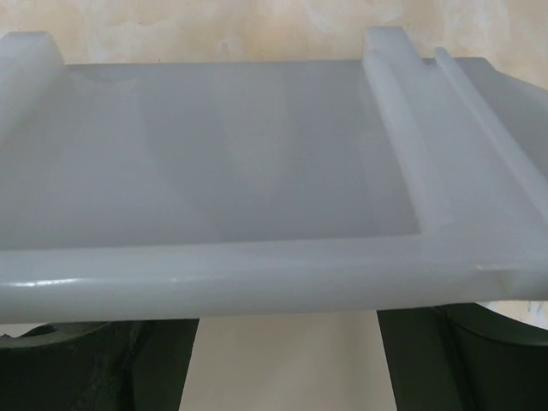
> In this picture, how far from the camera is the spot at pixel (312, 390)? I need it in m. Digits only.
0.181
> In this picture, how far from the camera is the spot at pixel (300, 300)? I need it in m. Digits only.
0.071
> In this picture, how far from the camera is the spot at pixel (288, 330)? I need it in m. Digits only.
0.181
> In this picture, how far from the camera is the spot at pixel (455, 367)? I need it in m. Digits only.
0.072
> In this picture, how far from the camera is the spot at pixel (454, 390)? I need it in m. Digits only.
0.072
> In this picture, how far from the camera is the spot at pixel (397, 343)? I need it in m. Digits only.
0.112
